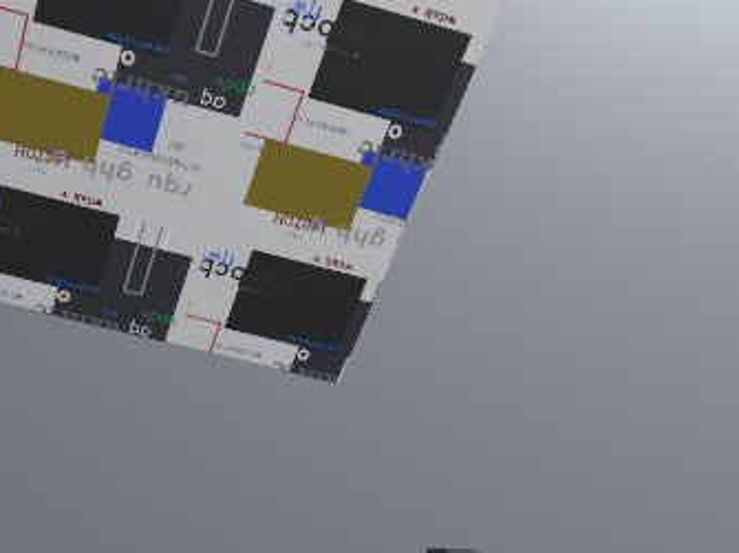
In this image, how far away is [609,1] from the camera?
0.32 m

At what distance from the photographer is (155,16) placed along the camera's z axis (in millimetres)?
218

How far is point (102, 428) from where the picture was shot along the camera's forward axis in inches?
14.21

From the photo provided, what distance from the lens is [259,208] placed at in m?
0.24

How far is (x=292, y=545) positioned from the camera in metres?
0.40

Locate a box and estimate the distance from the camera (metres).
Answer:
[115, 78], 0.222 metres

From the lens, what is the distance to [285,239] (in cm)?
24.9

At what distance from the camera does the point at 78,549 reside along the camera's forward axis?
0.39 m

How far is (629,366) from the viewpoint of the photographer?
0.38m
